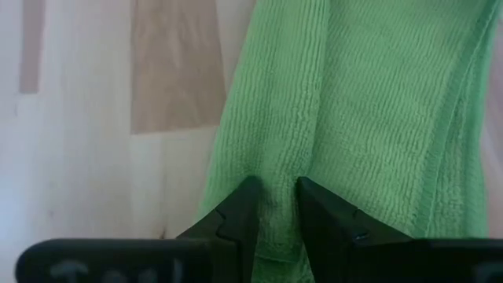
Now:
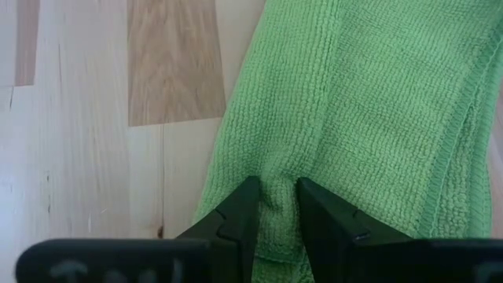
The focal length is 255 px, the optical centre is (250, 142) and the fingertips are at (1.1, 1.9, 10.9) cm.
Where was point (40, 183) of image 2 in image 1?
[43, 188]
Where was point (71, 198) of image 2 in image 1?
[73, 202]
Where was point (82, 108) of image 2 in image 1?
[86, 116]
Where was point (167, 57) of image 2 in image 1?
[169, 65]
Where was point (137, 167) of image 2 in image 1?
[139, 172]
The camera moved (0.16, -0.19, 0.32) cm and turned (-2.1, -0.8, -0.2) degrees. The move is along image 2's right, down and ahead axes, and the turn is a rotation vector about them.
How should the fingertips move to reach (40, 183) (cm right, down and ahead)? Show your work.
Match in image 1: (43, 188)
Lens distortion: small
Corrected for the turn = (43, 188) rotated by (2.1, 0.8, 0.2) degrees = (50, 177)
Disparity in x = 50 − 40 = 10 px
Pixels from centre = 50 − 250 = -200 px
Depth = (focal length × move right − pixels from centre × move ahead) ÷ disparity = (255 × 0.16 − (-200) × 0.32) ÷ 10 = (40.8 − (-64)) ÷ 10 = 104.8 ÷ 10 = 10.5 cm
Right of the camera ≈ -8.8 cm
Down from the camera ≈ 1.7 cm
Offset = (right, down, depth) − fingertips = (-8.8, 1.7, 10.5) − (1.1, 1.9, 10.9) = (-9.9, -0.2, -0.4) cm
Between the fingers? no
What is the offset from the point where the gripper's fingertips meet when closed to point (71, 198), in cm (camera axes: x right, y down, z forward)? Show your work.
Match in image 1: (73, 202)
Lens distortion: small
Corrected for the turn = (73, 202) rotated by (2.1, 0.8, 0.2) degrees = (79, 191)
Disparity in x = 79 − 71 = 8 px, too small to triangulate
Depth by eye ≈ 10.2 cm
Right of the camera ≈ -7.3 cm
Down from the camera ≈ 2.3 cm
Offset = (right, down, depth) − fingertips = (-7.3, 2.3, 10.2) − (1.1, 1.9, 10.9) = (-8.4, 0.4, -0.7) cm
Between the fingers? no
